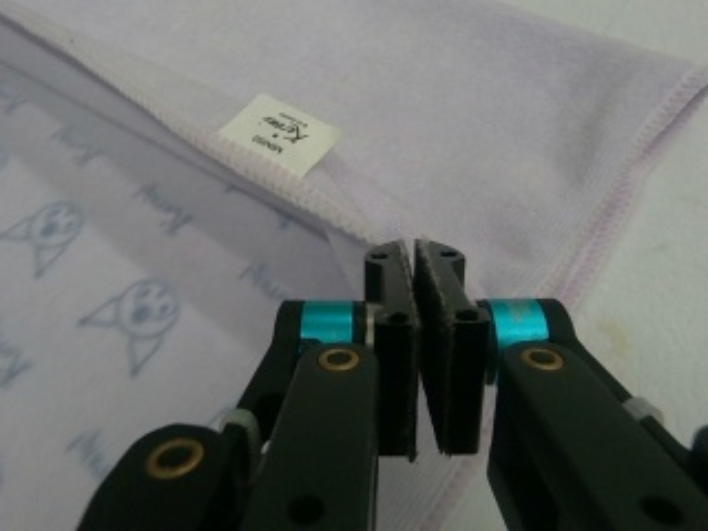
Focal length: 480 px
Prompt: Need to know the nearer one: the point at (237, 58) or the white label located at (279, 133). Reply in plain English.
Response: The white label located at (279, 133) is closest.

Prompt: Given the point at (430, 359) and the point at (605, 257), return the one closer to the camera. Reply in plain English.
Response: Looks like the point at (430, 359).

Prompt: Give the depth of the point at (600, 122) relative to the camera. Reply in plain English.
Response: It's about 16.1 centimeters away.

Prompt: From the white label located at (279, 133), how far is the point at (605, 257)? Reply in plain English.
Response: 11.5 centimeters

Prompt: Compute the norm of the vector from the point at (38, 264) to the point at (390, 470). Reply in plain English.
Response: Roughly 13.6 centimeters.

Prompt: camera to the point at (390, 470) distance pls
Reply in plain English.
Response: 9.6 centimeters from the camera.

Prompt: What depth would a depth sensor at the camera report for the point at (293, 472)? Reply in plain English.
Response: It's 5.0 centimeters away.

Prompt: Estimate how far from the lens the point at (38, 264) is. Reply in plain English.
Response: Depth: 16.1 centimeters.

